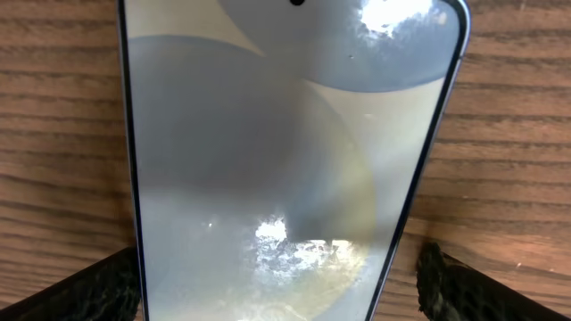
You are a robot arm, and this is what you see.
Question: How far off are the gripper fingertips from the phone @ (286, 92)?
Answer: 56 millimeters

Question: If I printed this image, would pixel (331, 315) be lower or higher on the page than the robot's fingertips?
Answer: lower

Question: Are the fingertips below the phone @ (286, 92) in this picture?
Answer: yes

